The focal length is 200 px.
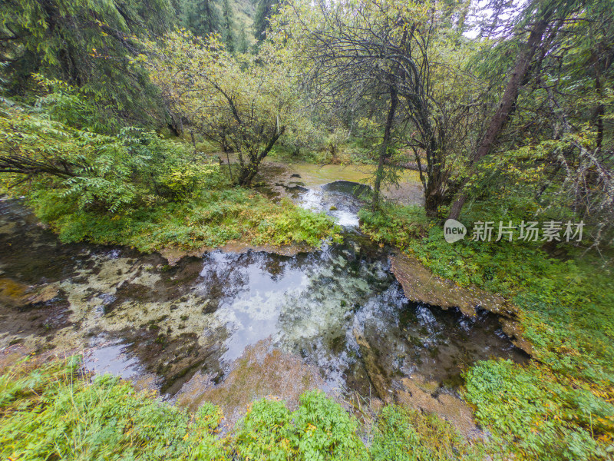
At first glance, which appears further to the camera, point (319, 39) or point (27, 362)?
point (319, 39)

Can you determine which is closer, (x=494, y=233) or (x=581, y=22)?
(x=581, y=22)

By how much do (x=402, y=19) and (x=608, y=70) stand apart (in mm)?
4517

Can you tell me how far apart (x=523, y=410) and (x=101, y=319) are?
26.3 feet

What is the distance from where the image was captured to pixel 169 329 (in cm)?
432

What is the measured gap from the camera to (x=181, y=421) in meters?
2.96

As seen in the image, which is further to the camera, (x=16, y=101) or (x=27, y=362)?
(x=16, y=101)

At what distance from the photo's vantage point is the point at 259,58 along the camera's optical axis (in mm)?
8070

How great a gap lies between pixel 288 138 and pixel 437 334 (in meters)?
12.1

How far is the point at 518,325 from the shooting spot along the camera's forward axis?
185 inches

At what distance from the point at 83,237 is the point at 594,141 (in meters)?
13.8

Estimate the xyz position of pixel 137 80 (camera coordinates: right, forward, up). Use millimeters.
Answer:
(-7064, 8289, 6263)

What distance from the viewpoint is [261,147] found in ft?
38.1

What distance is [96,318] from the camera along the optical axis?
14.0 ft

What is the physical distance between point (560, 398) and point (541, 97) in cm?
640

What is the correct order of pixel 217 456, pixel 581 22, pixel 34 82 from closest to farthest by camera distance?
1. pixel 217 456
2. pixel 581 22
3. pixel 34 82

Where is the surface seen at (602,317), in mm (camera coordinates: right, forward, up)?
(6322, 4254, -1866)

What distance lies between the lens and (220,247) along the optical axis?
23.4ft

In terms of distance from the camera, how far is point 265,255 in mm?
7086

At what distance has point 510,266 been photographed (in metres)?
5.72

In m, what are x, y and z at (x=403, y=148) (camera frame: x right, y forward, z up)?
(3.79, 7.81, 3.21)

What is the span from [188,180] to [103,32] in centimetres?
511

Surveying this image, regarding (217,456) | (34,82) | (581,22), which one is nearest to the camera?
(217,456)
